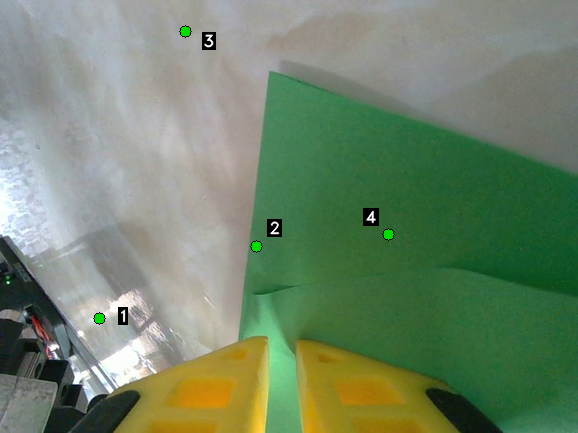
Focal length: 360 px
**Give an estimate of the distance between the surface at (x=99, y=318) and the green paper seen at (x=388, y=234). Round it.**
23 centimeters

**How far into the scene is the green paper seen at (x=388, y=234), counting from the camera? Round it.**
6 centimeters

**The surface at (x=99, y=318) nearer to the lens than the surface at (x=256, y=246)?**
no

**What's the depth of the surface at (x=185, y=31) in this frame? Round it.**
8 centimeters

